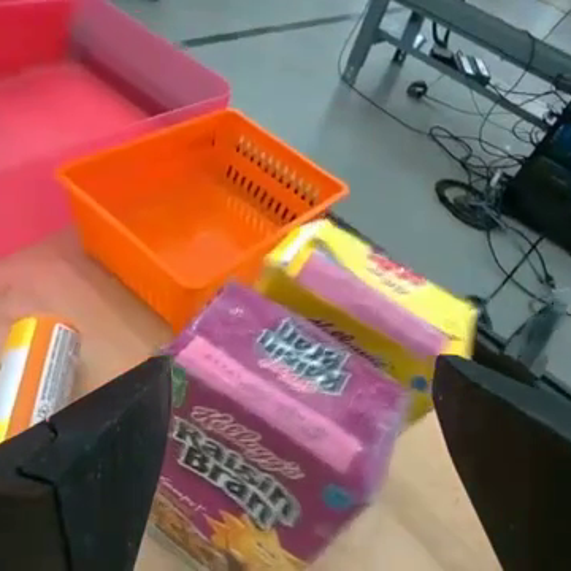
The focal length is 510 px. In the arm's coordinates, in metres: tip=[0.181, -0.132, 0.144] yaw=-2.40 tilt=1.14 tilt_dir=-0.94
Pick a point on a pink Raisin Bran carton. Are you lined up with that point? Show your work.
Pink Raisin Bran carton: pixel (273, 403)
Going straight down, the gripper lands at: (219, 531)
Gap right in the image ≈ 0.003 m
Gap up in the image ≈ 0.014 m
Image right, in the arm's axes = (cos(yaw), sin(yaw)) = (cos(-2.40), sin(-2.40)) = (-0.737, -0.675)
Image up, in the arm's axes = (-sin(yaw), cos(yaw)) = (0.675, -0.737)
Move = gap right × image right + gap up × image up = 0.003 × (-0.737, -0.675) + 0.014 × (0.675, -0.737) = (0.007, -0.012) m
Goal = tip + move = (0.181, -0.132) + (0.007, -0.012) = (0.188, -0.144) m
Length of the move = √(0.007² + (-0.012)²) = 0.014 m
Lined up (within 0.02 m)? 0.014 < 0.02, so yes
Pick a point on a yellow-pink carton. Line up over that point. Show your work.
Yellow-pink carton: pixel (376, 302)
Going straight down, the gripper lands at: (219, 531)
Gap right in the image ≈ 0.039 m
Gap up in the image ≈ 0.055 m
Image right, in the arm's axes = (cos(yaw), sin(yaw)) = (cos(-2.40), sin(-2.40)) = (-0.737, -0.675)
Image up, in the arm's axes = (-sin(yaw), cos(yaw)) = (0.675, -0.737)
Move = gap right × image right + gap up × image up = 0.039 × (-0.737, -0.675) + 0.055 × (0.675, -0.737) = (0.008, -0.067) m
Goal = tip + move = (0.181, -0.132) + (0.008, -0.067) = (0.189, -0.199) m
Length of the move = √(0.008² + (-0.067)²) = 0.067 m
Lined up before the move (within 0.02 m)? 0.067 ≥ 0.02, so no
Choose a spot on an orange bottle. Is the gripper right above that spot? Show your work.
Orange bottle: pixel (24, 381)
Going straight down, the gripper lands at: (219, 531)
Gap right in the image ≈ -0.085 m
Gap up in the image ≈ 0.060 m
Image right, in the arm's axes = (cos(yaw), sin(yaw)) = (cos(-2.40), sin(-2.40)) = (-0.737, -0.675)
Image up, in the arm's axes = (-sin(yaw), cos(yaw)) = (0.675, -0.737)
Move = gap right × image right + gap up × image up = -0.085 × (-0.737, -0.675) + 0.060 × (0.675, -0.737) = (0.103, 0.013) m
Goal = tip + move = (0.181, -0.132) + (0.103, 0.013) = (0.284, -0.119) m
Length of the move = √(0.103² + 0.013²) = 0.104 m
Lined up (within 0.02 m)? 0.104 ≥ 0.02, so no
